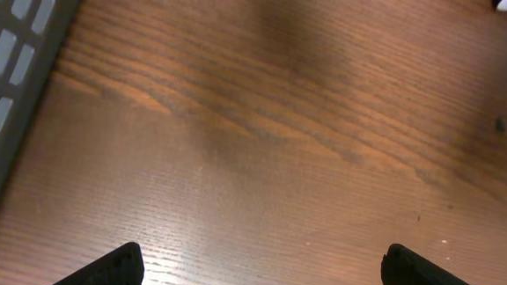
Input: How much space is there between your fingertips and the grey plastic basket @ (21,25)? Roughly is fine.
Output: 192 mm
